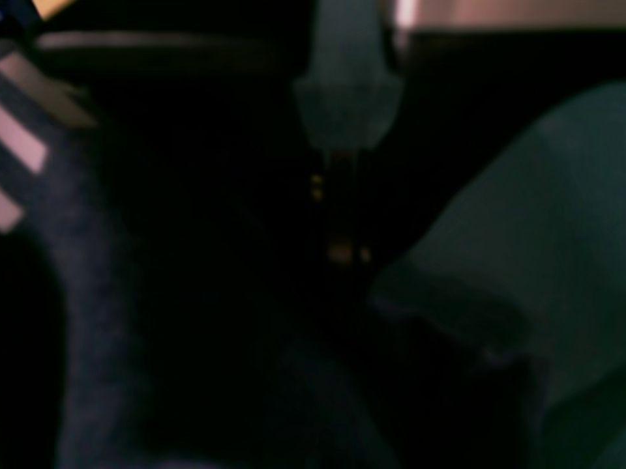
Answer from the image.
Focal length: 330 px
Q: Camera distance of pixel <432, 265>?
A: About 12.4 cm
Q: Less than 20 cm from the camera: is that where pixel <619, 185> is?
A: Yes
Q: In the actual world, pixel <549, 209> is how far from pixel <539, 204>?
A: About 0.4 cm
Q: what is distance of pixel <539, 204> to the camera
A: About 12.7 cm
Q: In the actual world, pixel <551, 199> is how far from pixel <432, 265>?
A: About 5.4 cm
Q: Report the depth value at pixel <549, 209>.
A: About 12.6 cm
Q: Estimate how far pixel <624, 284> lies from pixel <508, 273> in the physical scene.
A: About 4.1 cm
